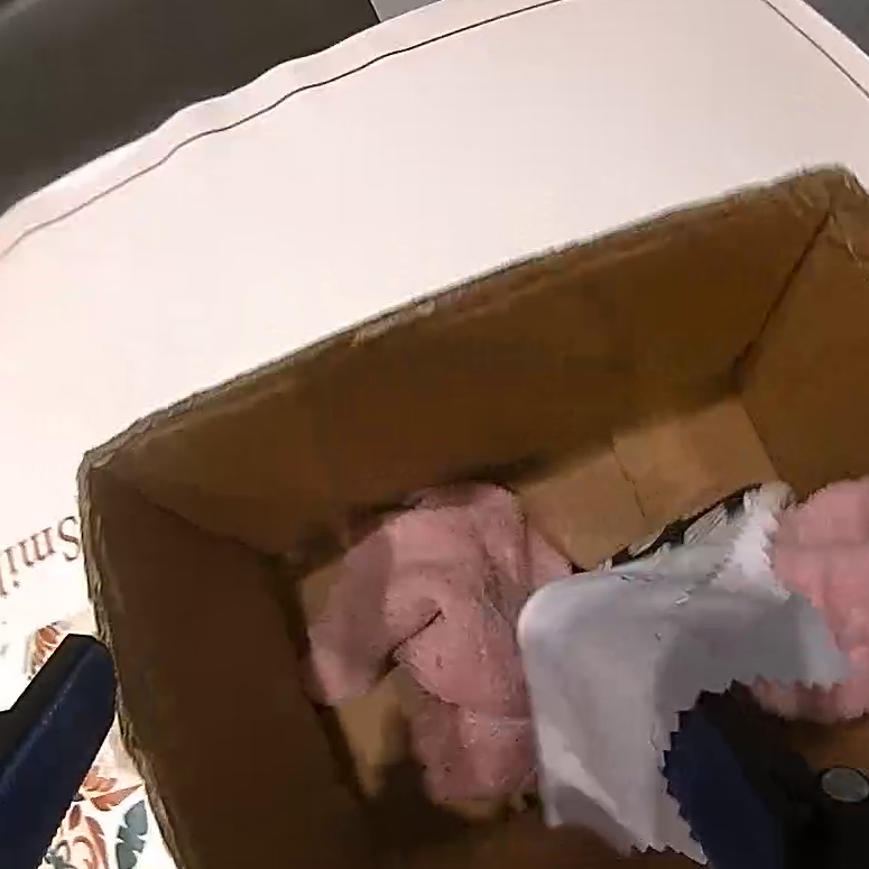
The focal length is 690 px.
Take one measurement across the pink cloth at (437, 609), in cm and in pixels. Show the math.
Real span ≈ 10.9 cm
Edge pixels: (414, 753), (458, 485)
Apparent span = √((458 - 414)² + (753 - 485)²) = 272 px
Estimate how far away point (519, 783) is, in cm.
23.7
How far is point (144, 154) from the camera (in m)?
0.40
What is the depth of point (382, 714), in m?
0.27
